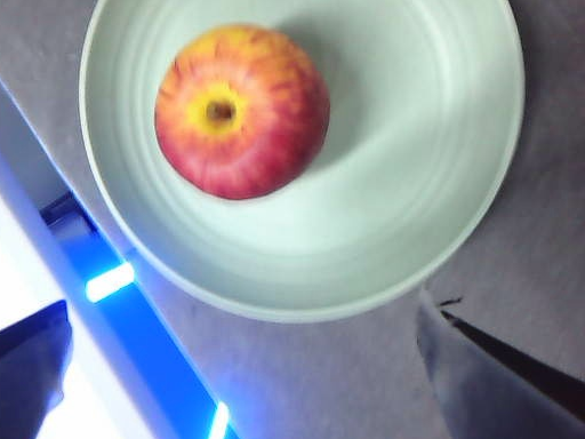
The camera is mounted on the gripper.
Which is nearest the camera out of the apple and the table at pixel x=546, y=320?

The apple.

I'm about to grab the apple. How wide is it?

Approximately 6.8cm.

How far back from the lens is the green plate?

Approximately 24.9cm.

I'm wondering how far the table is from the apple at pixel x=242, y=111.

Approximately 18.5cm.

